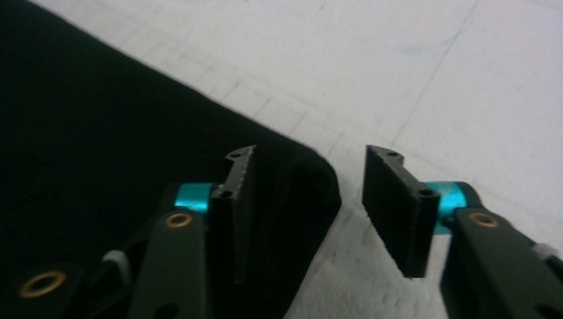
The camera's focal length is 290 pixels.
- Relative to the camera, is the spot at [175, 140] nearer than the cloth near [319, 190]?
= no
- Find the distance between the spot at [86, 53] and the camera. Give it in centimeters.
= 16.9
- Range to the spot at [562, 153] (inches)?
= 4.6
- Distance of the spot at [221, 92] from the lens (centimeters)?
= 14.3
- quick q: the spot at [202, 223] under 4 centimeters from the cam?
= no
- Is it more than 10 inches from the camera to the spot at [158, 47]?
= no
